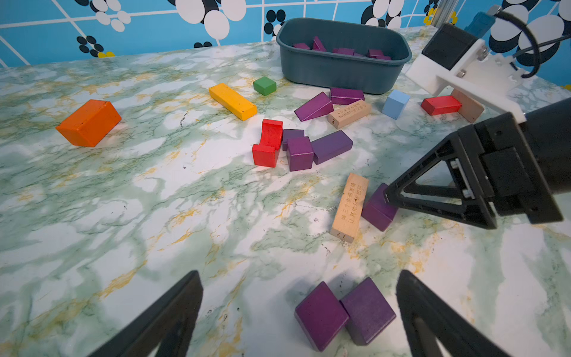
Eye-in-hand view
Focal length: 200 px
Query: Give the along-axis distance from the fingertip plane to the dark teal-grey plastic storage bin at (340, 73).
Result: 12.9in
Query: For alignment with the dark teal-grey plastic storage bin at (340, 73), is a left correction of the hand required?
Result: no
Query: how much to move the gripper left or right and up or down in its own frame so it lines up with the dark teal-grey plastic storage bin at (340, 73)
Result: 3.2in right and 2.6in up
